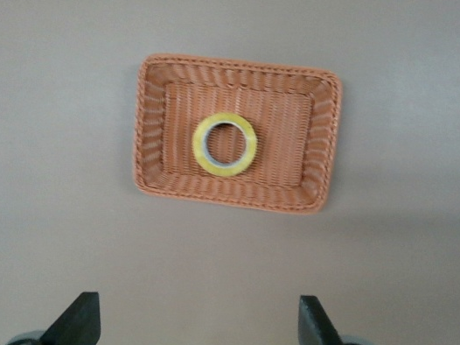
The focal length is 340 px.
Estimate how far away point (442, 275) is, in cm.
65.1
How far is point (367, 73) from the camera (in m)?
0.607
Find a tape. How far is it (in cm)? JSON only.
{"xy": [213, 166], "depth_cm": 60.5}
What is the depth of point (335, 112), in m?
0.562
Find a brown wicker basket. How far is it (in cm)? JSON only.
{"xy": [291, 103], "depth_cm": 62.2}
